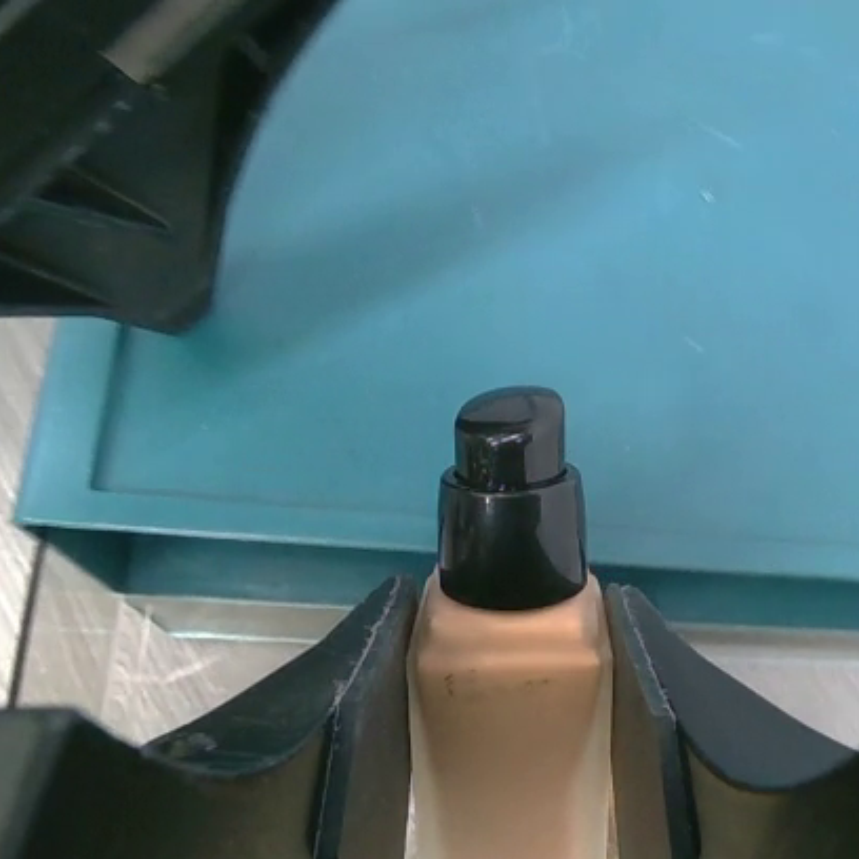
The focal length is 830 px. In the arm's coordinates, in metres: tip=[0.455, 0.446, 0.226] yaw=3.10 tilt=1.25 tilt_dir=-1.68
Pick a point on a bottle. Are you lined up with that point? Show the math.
Bottle: pixel (512, 662)
Where the gripper would land if lowered straight down: (516, 604)
Gap right in the image ≈ -0.005 m
Gap up in the image ≈ -0.015 m
Image right, in the arm's axes = (cos(yaw), sin(yaw)) = (cos(3.10), sin(3.10)) = (-0.999, 0.042)
Image up, in the arm's axes = (-sin(yaw), cos(yaw)) = (-0.042, -0.999)
Move = gap right * image right + gap up * image up = -0.005 * (-0.999, 0.042) + (-0.015) * (-0.042, -0.999) = (0.006, 0.015) m
Goal = tip + move = (0.455, 0.446) + (0.006, 0.015) = (0.461, 0.461) m
Length of the move = sqrt(0.006^2 + 0.015^2) = 0.016 m
Lined up (within 0.02 m)? 0.016 < 0.02, so yes
